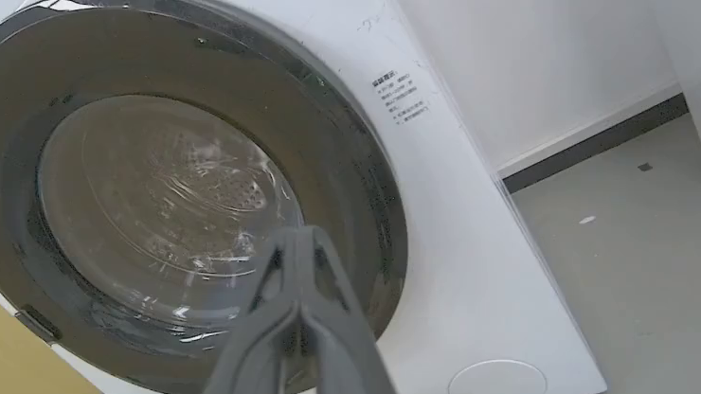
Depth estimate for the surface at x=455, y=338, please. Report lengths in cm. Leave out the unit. 54.9
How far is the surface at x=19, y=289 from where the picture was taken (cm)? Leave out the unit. 50.7
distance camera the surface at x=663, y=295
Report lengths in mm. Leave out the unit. 678
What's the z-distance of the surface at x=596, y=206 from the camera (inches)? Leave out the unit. 34.6
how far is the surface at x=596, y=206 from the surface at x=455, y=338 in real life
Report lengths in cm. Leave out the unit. 47.4
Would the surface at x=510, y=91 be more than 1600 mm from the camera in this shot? No.
